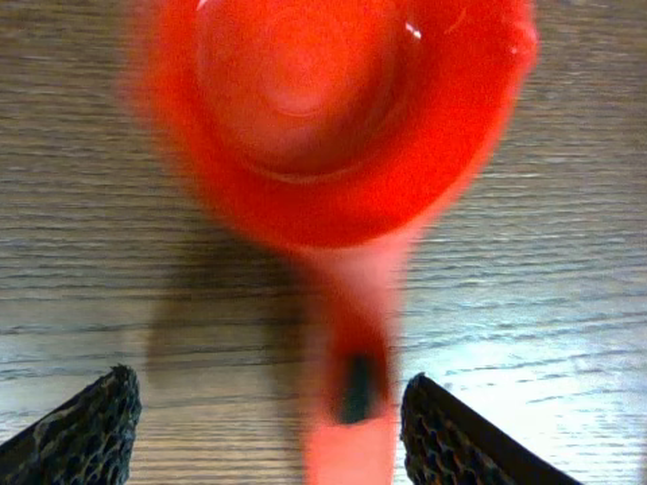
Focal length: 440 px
- wrist image vertical delta from the gripper axis to the scoop: 6 centimeters up
- jaw tips to the scoop forward along the tool axis: 3 centimeters
- the scoop L/R of the fingertips: right
